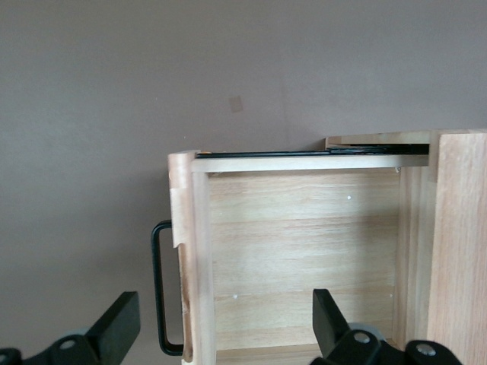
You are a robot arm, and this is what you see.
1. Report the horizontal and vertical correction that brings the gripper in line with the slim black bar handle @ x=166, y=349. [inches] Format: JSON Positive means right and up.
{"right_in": -3.2, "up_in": -6.7}
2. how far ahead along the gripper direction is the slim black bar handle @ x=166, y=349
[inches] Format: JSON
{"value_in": 6.3}
